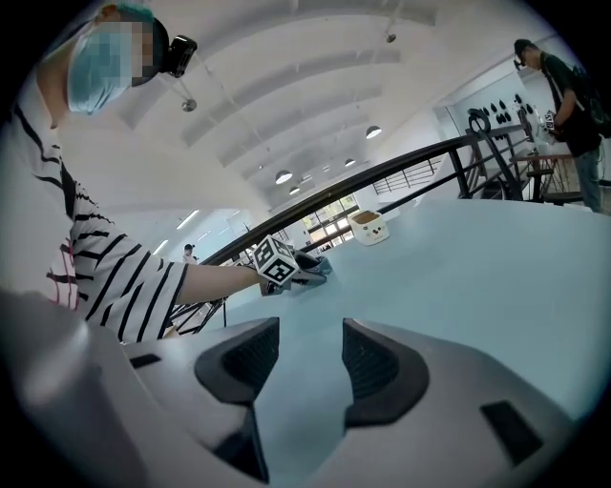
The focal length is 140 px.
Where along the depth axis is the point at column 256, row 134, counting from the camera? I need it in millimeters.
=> 3162
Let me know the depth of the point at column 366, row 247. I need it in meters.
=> 0.489
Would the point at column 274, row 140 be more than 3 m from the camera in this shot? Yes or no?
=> Yes.
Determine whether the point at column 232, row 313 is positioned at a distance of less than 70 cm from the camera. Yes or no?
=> Yes.
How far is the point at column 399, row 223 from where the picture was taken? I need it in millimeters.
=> 522
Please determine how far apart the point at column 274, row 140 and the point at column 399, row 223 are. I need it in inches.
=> 179.6
